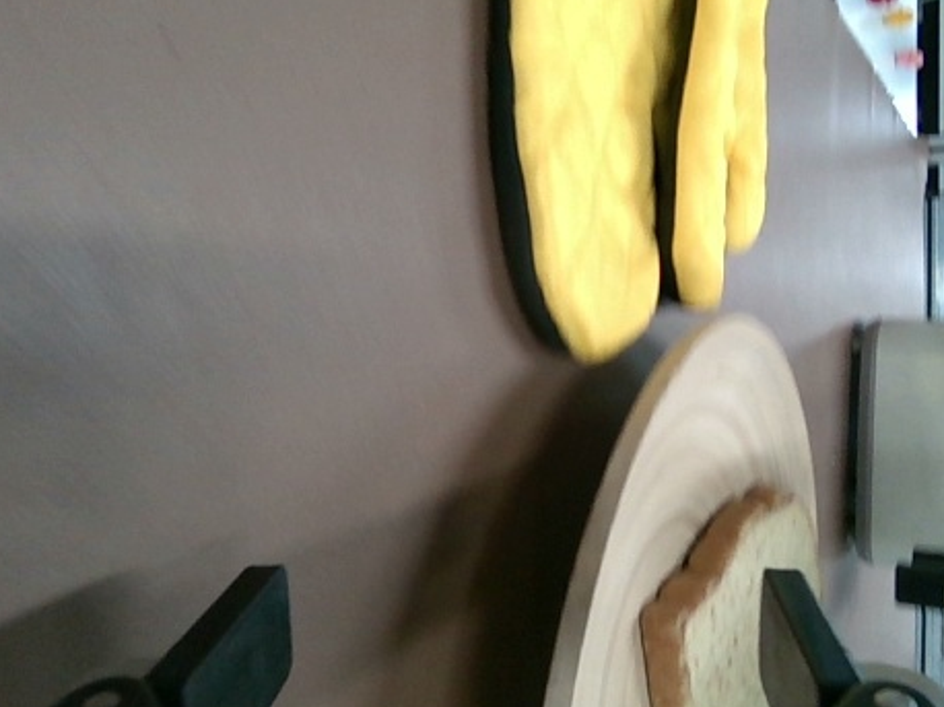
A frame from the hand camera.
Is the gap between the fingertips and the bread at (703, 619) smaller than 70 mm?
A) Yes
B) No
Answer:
B
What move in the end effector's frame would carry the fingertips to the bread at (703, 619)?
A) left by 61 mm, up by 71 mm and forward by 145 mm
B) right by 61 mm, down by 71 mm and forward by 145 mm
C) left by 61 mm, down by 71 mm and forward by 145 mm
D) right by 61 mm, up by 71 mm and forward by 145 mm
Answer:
B
